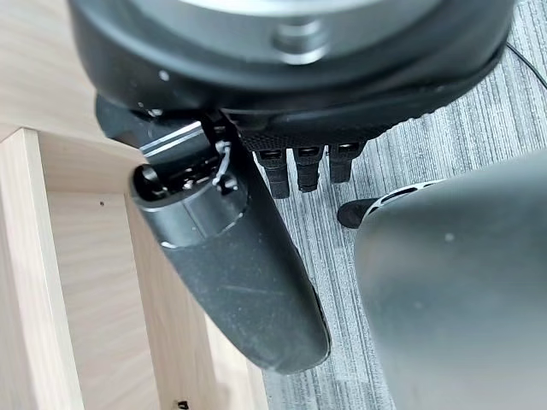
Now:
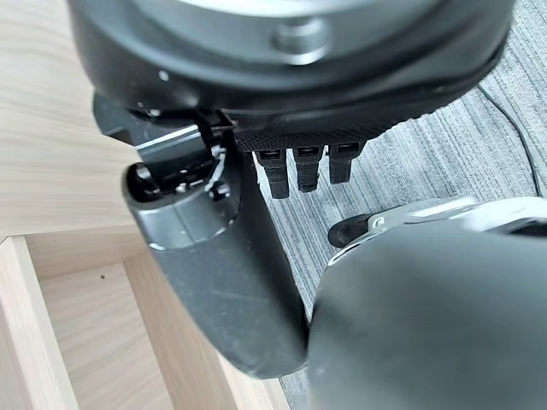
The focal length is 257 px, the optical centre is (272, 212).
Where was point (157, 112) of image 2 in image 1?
on the gripper
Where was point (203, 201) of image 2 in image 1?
moved
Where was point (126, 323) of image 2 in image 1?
[117, 253]
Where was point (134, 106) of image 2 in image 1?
on the gripper
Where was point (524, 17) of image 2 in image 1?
out of view
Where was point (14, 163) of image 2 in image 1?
[46, 42]
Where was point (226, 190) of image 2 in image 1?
moved
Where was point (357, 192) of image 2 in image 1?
[377, 176]
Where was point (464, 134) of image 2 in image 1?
[502, 141]
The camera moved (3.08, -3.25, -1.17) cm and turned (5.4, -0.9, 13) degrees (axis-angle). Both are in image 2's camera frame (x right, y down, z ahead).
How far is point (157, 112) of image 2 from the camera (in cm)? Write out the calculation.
Same point in image 1: it moves with the camera, so can't triangulate
Depth by eye ≈ 5.7 cm
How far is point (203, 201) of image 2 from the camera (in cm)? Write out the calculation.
Same point in image 1: it moved, so can't triangulate
Depth by eye ≈ 5.8 cm
